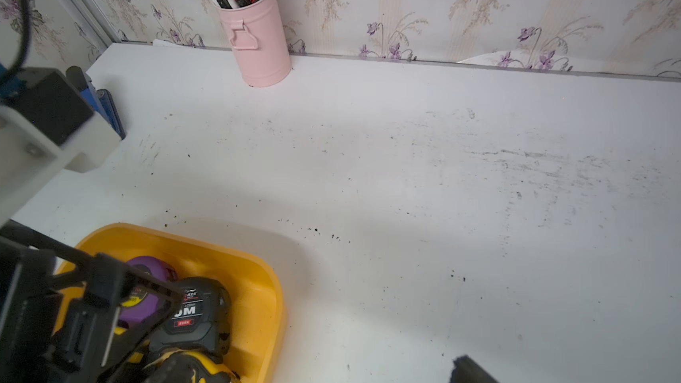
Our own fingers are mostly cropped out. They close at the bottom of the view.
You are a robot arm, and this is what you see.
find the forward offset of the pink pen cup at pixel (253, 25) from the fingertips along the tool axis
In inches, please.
15.8
